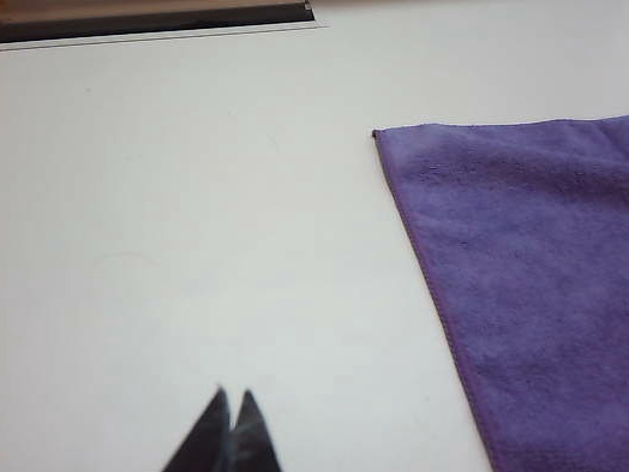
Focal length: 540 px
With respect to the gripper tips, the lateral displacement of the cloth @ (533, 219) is 13.4 cm right.
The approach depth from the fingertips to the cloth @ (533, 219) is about 17.5 cm.
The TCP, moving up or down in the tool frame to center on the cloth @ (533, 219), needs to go 6.7 cm down.
